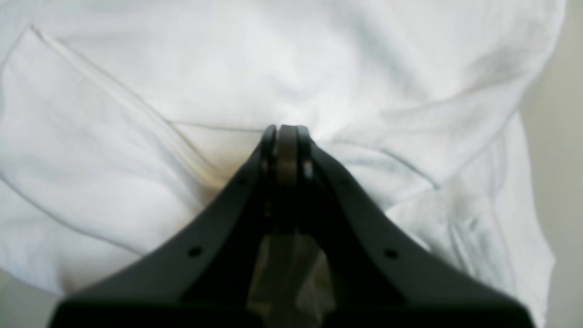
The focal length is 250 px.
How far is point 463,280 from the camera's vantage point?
0.171ft

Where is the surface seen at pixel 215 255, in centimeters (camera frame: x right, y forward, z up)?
(-1.8, 5.7, -2.1)

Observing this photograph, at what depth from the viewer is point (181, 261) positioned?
5.5 centimetres

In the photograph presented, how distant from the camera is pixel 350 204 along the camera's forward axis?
74 millimetres

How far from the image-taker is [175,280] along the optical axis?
5.0 cm

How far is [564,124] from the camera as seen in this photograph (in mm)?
115

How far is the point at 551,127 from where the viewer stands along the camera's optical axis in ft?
0.38

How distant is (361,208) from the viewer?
0.239 feet

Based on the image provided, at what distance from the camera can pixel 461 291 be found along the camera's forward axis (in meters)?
0.05

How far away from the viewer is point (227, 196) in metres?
0.08

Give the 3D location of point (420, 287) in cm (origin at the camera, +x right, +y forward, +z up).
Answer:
(2.5, 4.9, -2.4)

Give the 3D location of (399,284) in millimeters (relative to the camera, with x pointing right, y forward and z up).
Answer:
(21, 50, -24)
